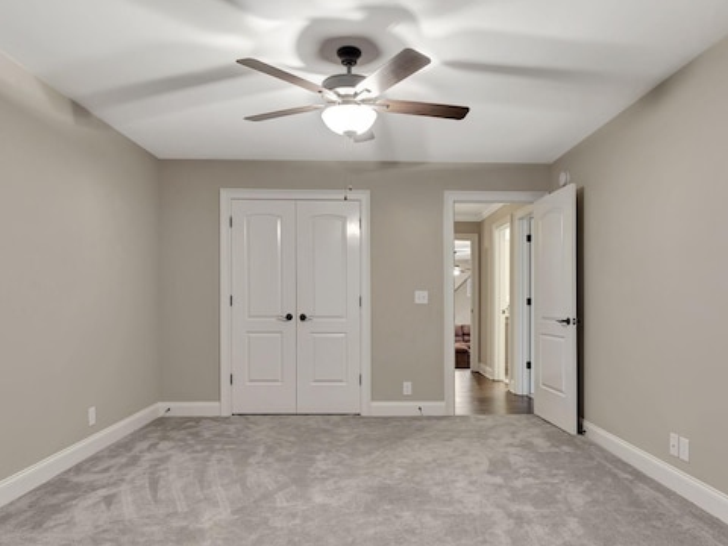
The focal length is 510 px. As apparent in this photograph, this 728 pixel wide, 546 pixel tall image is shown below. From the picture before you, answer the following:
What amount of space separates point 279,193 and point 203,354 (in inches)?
67.9

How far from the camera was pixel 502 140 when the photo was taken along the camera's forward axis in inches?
169

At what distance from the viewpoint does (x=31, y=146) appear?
319 cm

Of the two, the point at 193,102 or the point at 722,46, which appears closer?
the point at 722,46

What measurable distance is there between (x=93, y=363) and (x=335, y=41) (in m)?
2.84

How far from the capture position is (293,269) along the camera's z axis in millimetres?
5047

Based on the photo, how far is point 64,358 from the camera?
3478mm

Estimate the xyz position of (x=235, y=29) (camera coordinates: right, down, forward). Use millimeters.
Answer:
(-632, -1208, 2622)

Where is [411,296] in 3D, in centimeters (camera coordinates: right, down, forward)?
(48, 24, 504)

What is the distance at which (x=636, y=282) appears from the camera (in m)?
3.42

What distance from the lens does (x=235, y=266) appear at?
16.6 ft

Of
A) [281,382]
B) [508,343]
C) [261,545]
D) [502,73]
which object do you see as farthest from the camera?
[508,343]

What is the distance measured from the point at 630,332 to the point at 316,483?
236 centimetres

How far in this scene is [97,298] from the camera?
394 centimetres

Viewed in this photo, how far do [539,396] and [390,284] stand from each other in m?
1.79

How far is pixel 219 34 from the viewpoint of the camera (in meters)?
2.67

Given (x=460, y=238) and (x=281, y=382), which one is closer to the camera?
(x=281, y=382)

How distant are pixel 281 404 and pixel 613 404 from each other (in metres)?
2.98

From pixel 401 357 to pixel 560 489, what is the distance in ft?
7.37

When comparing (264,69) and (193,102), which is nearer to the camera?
(264,69)

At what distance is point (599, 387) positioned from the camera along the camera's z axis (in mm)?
3925

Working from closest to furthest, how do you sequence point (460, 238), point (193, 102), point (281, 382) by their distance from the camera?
point (193, 102), point (281, 382), point (460, 238)

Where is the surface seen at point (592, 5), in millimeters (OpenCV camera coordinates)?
(1041, -1216, 2322)
